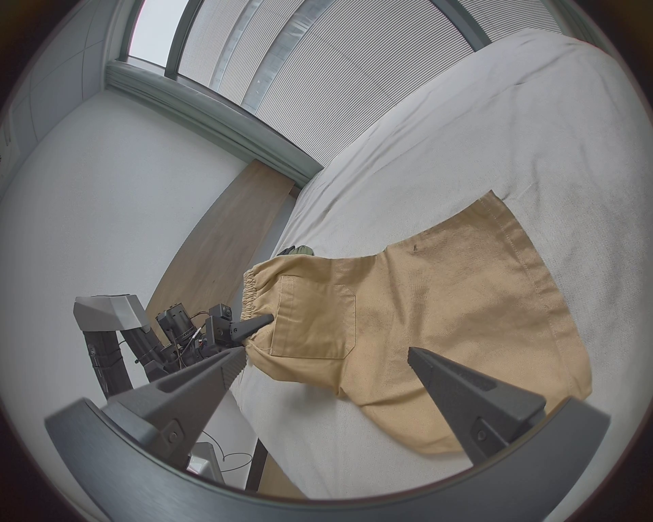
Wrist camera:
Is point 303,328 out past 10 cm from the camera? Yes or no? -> Yes
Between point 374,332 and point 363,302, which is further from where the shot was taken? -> point 363,302
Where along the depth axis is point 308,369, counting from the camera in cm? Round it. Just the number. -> 22
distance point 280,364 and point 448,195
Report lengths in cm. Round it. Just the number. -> 36
